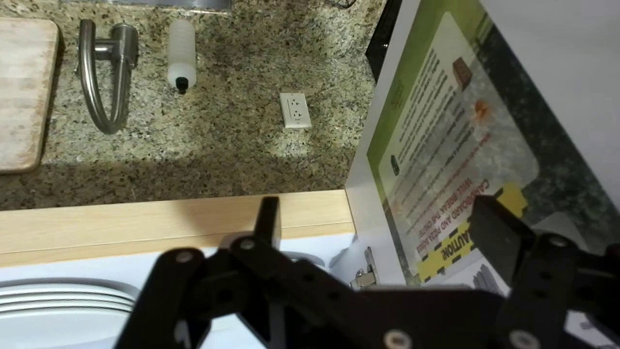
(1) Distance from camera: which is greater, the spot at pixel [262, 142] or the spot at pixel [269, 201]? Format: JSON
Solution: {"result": "spot at pixel [262, 142]"}
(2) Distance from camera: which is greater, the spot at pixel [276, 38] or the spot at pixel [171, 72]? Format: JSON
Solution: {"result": "spot at pixel [276, 38]"}
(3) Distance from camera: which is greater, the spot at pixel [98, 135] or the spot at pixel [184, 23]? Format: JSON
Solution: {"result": "spot at pixel [184, 23]"}
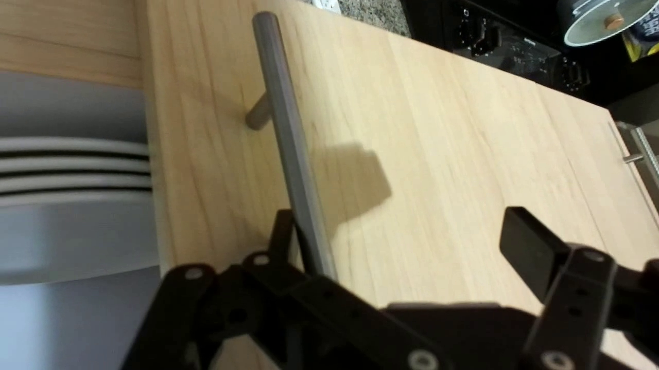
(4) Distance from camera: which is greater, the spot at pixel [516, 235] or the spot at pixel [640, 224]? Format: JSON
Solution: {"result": "spot at pixel [640, 224]"}
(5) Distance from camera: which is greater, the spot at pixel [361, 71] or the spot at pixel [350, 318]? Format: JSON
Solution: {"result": "spot at pixel [361, 71]"}
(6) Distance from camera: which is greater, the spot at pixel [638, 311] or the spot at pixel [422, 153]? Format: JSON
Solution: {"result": "spot at pixel [422, 153]"}
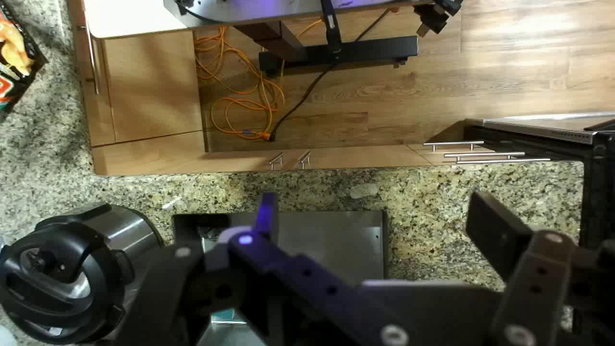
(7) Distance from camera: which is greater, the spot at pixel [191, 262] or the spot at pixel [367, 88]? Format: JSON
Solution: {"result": "spot at pixel [367, 88]"}
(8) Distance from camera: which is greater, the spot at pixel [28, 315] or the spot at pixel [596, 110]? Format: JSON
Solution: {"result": "spot at pixel [596, 110]"}
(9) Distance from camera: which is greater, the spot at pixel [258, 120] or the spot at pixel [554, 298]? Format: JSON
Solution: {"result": "spot at pixel [258, 120]"}
